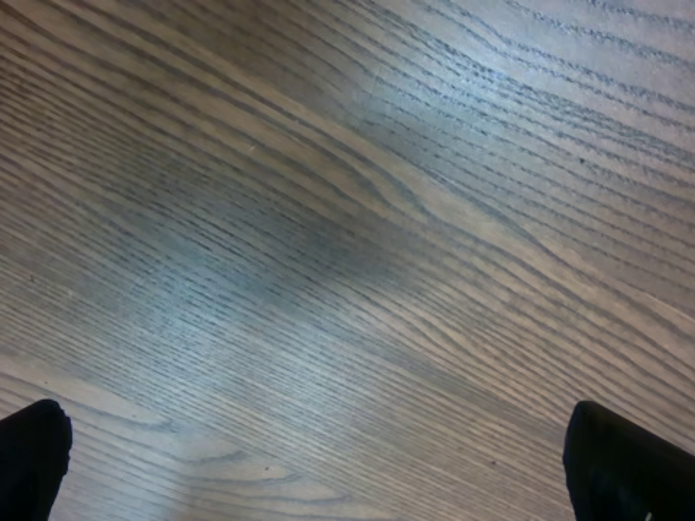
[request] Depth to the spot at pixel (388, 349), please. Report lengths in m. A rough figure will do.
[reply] The range from the camera to the spot at pixel (388, 349) is 0.21 m.
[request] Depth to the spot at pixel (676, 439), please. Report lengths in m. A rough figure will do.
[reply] The range from the camera to the spot at pixel (676, 439) is 0.24 m.
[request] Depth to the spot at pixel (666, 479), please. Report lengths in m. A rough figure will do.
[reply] The range from the camera to the spot at pixel (666, 479) is 0.07 m.
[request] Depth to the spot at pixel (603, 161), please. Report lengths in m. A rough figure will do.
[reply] The range from the camera to the spot at pixel (603, 161) is 0.18 m.
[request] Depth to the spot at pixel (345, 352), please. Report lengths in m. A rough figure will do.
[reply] The range from the camera to the spot at pixel (345, 352) is 0.21 m.
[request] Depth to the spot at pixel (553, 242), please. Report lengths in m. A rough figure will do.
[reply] The range from the camera to the spot at pixel (553, 242) is 0.20 m.
